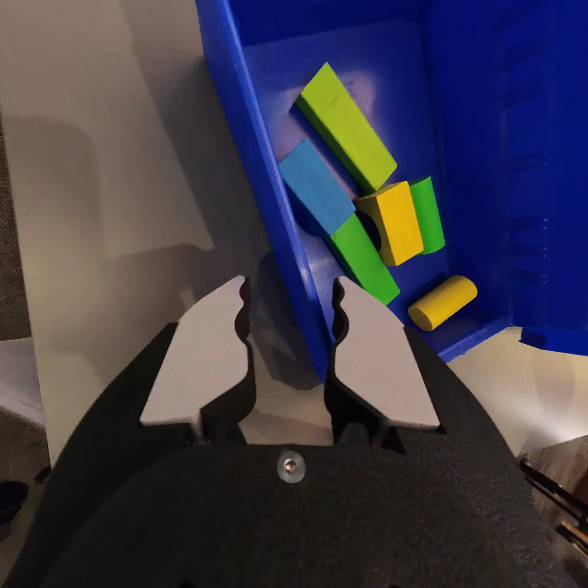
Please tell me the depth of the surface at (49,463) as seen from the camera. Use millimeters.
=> 890
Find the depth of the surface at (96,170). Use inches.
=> 6.1
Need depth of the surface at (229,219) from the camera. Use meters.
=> 0.186
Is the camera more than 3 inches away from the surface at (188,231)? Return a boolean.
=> true
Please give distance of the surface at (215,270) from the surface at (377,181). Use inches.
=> 5.8
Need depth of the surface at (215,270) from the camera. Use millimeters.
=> 191
